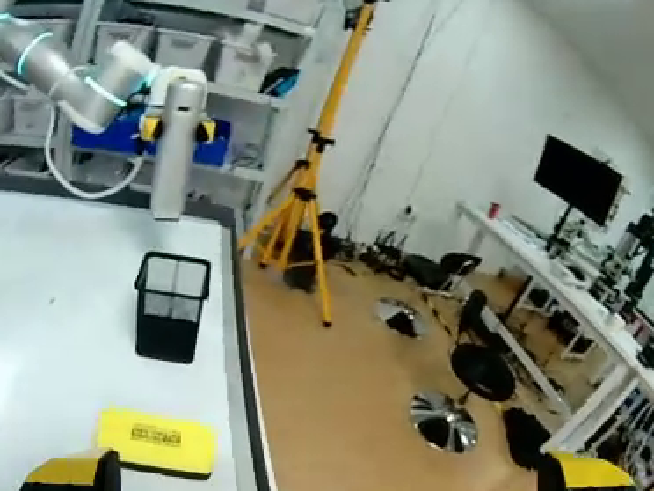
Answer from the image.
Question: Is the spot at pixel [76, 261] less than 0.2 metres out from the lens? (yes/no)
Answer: No

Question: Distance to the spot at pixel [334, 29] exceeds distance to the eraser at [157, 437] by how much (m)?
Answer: 1.87 metres

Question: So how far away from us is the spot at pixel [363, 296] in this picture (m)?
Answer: 2.32 metres

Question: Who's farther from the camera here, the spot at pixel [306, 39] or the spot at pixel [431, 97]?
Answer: The spot at pixel [431, 97]

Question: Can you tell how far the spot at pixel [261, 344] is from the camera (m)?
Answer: 1.61 metres

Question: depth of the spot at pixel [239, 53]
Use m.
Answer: 1.63 metres

